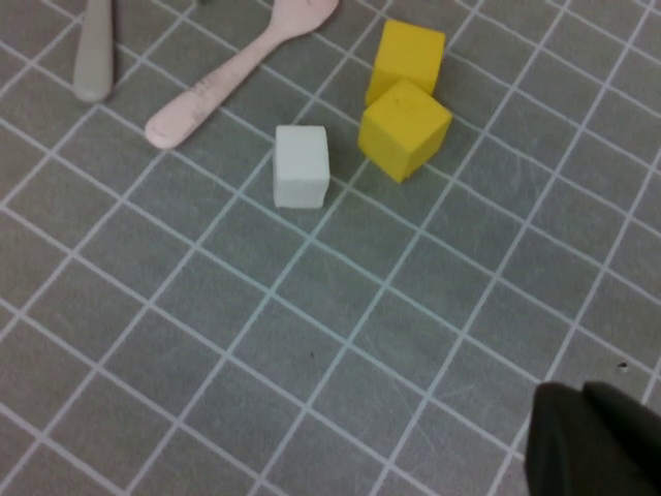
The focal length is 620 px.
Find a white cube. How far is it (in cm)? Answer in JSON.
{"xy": [302, 167], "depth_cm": 32.5}
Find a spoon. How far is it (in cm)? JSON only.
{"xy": [93, 69], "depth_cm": 37.1}
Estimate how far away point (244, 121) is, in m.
0.37
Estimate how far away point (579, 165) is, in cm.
38.9
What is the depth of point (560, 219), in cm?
37.3
